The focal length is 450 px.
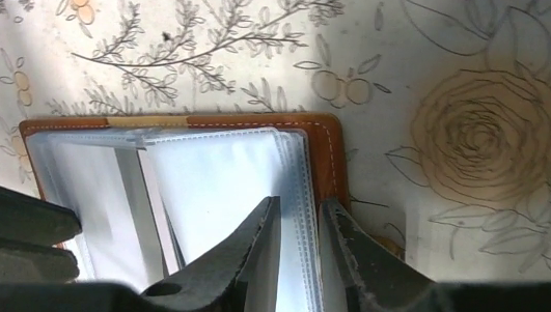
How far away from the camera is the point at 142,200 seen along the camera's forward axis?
0.19 m

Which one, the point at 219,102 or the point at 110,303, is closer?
the point at 110,303

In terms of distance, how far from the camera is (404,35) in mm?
122

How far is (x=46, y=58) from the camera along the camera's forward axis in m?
0.20

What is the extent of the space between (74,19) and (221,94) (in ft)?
0.23

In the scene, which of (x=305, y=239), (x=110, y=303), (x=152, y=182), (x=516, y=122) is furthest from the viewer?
(x=152, y=182)

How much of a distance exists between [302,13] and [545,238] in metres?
0.10

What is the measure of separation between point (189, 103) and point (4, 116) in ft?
0.39

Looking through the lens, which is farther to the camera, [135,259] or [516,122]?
[135,259]

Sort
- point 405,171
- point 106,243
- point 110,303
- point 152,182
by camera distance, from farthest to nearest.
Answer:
point 106,243, point 152,182, point 405,171, point 110,303

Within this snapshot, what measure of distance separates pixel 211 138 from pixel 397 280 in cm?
10.2

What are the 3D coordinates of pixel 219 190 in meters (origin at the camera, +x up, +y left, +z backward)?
(-0.013, 0.021, -0.170)

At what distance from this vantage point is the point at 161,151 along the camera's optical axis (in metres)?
0.18

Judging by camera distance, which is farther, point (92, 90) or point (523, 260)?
point (92, 90)

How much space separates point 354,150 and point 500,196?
0.04 meters

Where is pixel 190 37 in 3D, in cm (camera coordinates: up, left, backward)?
(4.1, 2.9, -15.7)

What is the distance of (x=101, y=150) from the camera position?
0.623 feet

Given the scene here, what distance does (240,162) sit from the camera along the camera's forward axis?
0.16 metres

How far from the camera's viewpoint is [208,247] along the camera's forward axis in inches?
7.18

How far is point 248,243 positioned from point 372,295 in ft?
0.13

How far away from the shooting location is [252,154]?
15.8cm

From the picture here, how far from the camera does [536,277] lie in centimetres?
12.8

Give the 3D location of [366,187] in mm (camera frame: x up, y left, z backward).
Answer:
(-10, -30, -145)
